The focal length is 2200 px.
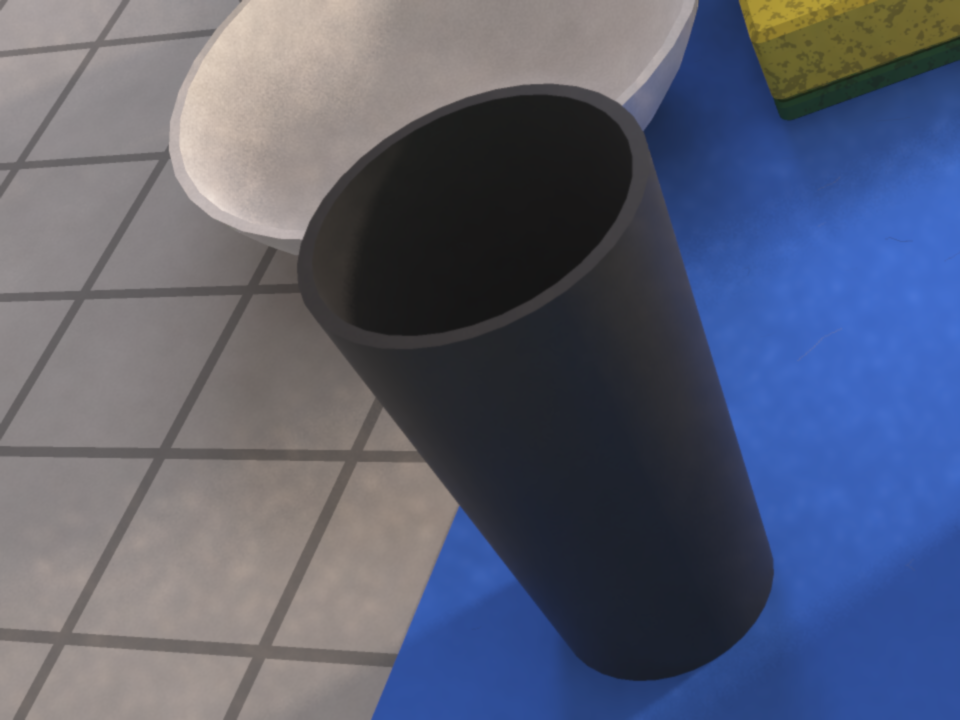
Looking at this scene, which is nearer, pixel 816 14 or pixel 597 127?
pixel 597 127

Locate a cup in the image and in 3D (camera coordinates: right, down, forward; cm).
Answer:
(558, 380), at (1.3, 0.3, 37.5)

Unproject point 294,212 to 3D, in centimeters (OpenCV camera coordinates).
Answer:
(-4.9, -3.9, 57.8)

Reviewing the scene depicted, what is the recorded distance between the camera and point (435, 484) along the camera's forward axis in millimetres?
507

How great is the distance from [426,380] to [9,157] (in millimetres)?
343

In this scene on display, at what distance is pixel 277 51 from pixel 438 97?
0.152ft

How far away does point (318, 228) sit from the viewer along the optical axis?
0.402 metres

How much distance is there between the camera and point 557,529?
0.404 metres

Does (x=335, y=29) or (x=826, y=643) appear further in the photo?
(x=335, y=29)

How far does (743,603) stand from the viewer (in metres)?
0.437

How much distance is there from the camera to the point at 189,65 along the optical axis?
680 millimetres

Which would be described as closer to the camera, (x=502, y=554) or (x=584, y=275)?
(x=584, y=275)

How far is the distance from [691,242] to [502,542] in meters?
0.139

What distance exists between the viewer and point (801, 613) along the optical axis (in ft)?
1.445

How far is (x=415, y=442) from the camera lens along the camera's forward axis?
40.1cm

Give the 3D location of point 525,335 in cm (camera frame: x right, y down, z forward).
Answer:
(0.8, -0.4, 36.6)

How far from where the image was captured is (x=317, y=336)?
0.562m

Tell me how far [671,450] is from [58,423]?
0.754 feet
